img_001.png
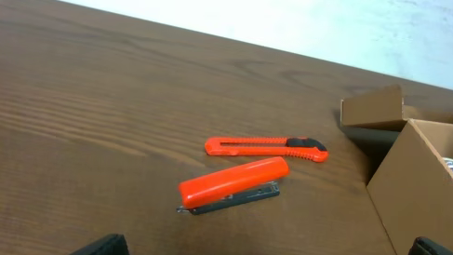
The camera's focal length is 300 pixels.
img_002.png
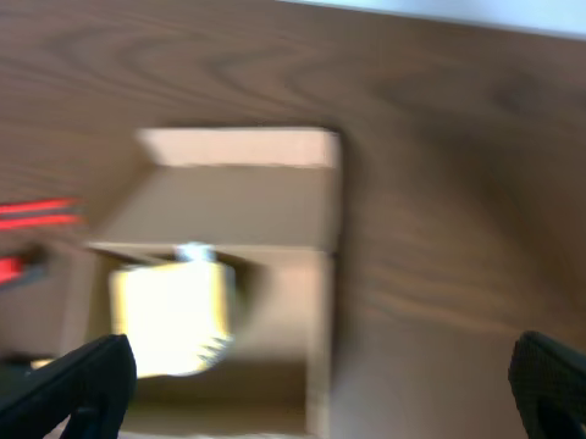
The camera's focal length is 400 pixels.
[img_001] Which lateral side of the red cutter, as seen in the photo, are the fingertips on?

Left

